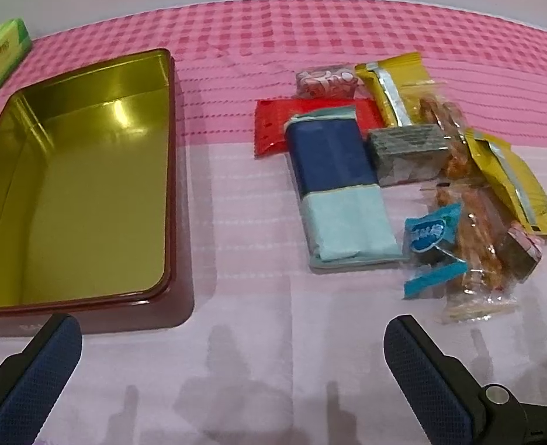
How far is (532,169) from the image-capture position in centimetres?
25.9

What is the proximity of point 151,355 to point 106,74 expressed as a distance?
0.251 metres

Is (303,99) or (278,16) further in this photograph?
(278,16)

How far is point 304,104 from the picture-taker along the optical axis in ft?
0.930

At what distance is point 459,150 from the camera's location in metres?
0.242

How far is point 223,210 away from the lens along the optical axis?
0.245m

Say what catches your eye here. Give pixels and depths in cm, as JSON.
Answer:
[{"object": "red packet", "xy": [270, 119], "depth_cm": 27.8}, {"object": "open dark-red tin", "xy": [66, 189], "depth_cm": 26.1}, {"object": "grey block", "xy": [405, 154], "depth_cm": 22.6}, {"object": "small blue candy", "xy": [429, 233], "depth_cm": 20.0}]

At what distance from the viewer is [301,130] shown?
0.245 metres

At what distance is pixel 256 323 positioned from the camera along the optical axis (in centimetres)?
20.1

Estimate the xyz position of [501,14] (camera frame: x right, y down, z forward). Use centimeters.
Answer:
(38.8, -32.9, 42.8)

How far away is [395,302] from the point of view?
0.673 feet

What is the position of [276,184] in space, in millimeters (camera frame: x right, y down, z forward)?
(2, -27, 254)

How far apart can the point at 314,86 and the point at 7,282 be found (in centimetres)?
28.9

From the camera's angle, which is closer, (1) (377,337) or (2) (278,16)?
(1) (377,337)

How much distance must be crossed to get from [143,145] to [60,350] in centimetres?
22.8

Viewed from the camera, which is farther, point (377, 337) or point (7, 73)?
point (7, 73)

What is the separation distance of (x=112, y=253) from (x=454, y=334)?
229 millimetres

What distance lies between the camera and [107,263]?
225 millimetres
